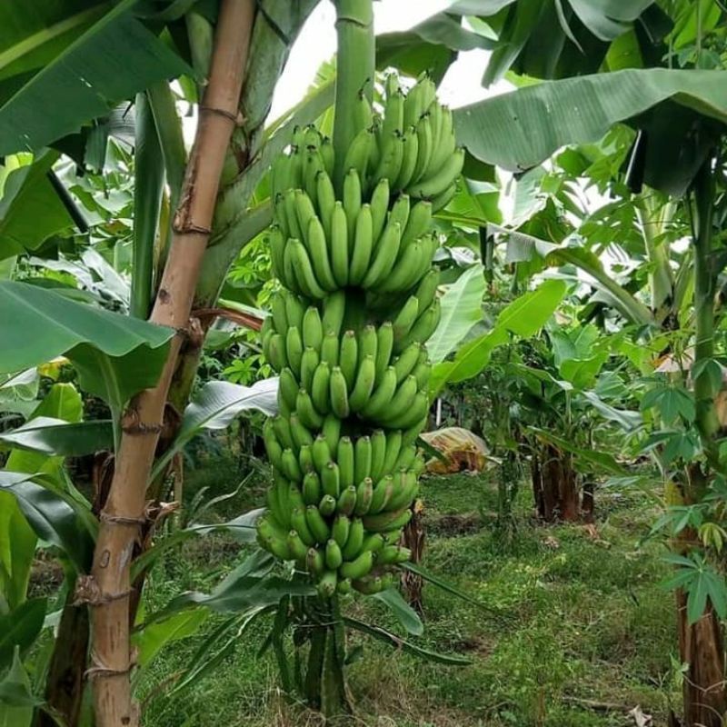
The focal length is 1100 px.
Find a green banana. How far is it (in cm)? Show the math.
Pixel: (339, 244)
Edges: (338, 202), (341, 286)
Span in pixels = √((341 − 338)² + (286 − 202)²) = 84 px
Real span ≈ 18.1 cm
Distance from the camera = focal length × real span ÷ span in pixels = 1100 × 18.1 ÷ 84 = 237.0 cm
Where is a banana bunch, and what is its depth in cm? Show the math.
Pixel: (355, 334)
Edges: (326, 596), (392, 76)
Span in pixels = √((392 − 326)² + (596 − 76)²) = 524 px
Real span ≈ 113.2 cm
Distance from the camera = focal length × real span ÷ span in pixels = 1100 × 113.2 ÷ 524 = 237.6 cm
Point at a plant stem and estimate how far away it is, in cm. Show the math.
Pixel: (703, 309)
Edges: (703, 164), (712, 462)
Span in pixels = √((712 − 703)² + (462 − 164)²) = 298 px
Real span ≈ 95.0 cm
Distance from the camera = focal length × real span ÷ span in pixels = 1100 × 95.0 ÷ 298 = 350.7 cm
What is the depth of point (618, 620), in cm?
472.1
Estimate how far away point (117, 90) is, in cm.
244.5
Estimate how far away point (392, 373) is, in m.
2.345
